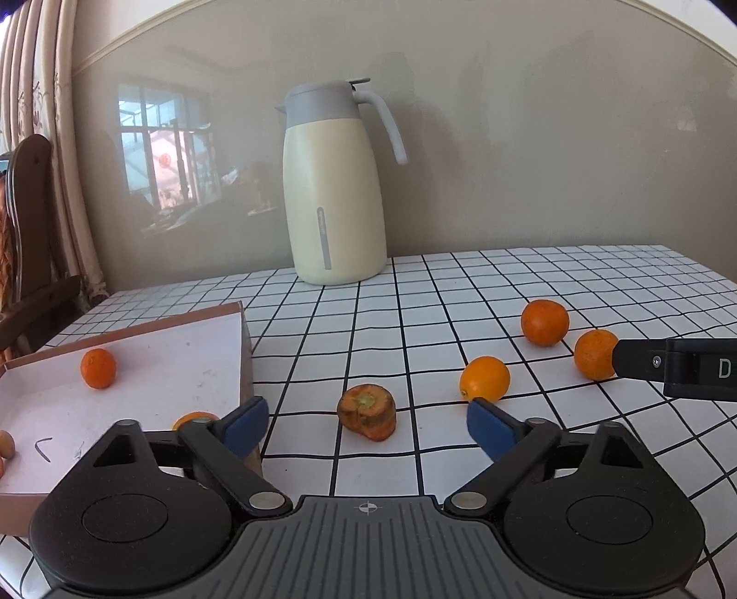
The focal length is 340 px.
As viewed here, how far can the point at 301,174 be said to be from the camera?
15.62 inches

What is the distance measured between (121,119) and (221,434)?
72.1 cm

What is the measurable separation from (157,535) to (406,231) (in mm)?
550

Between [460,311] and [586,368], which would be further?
[460,311]

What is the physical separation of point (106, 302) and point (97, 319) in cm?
9.5

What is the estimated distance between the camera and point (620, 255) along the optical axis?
462mm

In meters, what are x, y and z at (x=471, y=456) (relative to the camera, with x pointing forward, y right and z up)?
(0.176, 0.058, -0.077)

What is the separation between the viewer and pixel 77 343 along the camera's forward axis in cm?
26.4

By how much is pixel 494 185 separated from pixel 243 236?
0.438 m

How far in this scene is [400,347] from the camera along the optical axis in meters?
0.296

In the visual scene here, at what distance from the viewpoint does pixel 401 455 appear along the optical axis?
18.5 cm

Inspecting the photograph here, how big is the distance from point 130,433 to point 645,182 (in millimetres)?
794

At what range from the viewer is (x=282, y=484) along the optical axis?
172 mm

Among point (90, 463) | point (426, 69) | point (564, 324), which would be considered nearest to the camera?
point (90, 463)

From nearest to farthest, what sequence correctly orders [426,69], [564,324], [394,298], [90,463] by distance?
[90,463]
[564,324]
[394,298]
[426,69]

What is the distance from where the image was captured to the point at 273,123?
0.486m

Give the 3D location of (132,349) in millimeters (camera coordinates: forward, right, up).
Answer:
(284, -235, -30)

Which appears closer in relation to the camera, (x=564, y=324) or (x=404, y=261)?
(x=564, y=324)

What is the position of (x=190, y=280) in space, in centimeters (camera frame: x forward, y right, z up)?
(60.4, -34.6, 7.3)

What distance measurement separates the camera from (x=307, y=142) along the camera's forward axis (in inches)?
14.99

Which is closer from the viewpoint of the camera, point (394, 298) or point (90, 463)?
point (90, 463)

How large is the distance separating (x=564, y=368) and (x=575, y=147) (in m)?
0.464

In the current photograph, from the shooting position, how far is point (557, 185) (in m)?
0.504
